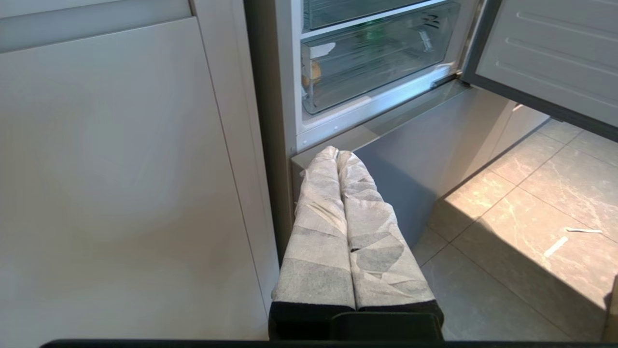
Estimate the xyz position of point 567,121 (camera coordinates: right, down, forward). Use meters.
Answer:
(0.567, -0.124, 0.684)

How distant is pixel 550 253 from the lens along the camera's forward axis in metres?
1.373

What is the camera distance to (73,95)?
375 millimetres

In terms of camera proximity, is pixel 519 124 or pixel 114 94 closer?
pixel 114 94

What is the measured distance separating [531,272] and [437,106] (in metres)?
0.995

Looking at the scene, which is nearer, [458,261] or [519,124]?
[458,261]

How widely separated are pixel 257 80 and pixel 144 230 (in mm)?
325

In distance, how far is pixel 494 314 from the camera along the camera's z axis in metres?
1.183

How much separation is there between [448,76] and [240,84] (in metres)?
0.615

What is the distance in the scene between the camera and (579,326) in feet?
3.774

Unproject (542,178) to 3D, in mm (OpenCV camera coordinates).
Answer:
(1290, 4, 1723)

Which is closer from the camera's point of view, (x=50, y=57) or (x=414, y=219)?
(x=50, y=57)

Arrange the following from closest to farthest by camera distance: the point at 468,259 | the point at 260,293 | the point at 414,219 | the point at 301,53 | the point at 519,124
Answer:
the point at 301,53 < the point at 260,293 < the point at 414,219 < the point at 468,259 < the point at 519,124

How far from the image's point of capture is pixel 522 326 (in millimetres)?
1148

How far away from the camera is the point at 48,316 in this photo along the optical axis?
1.715 feet

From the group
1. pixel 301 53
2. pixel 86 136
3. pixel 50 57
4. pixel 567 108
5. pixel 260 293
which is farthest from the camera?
pixel 260 293

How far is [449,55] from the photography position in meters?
0.829

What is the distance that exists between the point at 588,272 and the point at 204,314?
4.986ft

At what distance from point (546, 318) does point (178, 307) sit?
1.285 m

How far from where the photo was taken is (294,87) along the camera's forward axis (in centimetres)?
55.0

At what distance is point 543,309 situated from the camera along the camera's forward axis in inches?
47.07

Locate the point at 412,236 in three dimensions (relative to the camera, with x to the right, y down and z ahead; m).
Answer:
(0.419, 0.234, 1.266)

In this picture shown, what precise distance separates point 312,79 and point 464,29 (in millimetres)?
479
